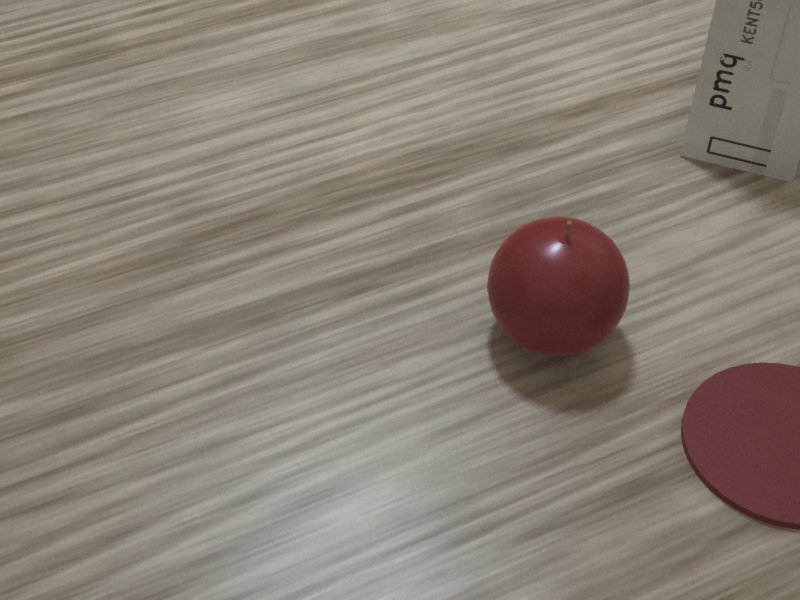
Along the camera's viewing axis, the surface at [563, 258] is 0.73 m out.
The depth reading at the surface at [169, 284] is 0.79 m.
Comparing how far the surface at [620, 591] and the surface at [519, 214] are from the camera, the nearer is the surface at [620, 591].
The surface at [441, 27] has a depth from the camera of 0.97 m.
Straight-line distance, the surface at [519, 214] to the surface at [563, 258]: 0.12 m.
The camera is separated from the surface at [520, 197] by 0.86 m.
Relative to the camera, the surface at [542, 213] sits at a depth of 0.85 m.
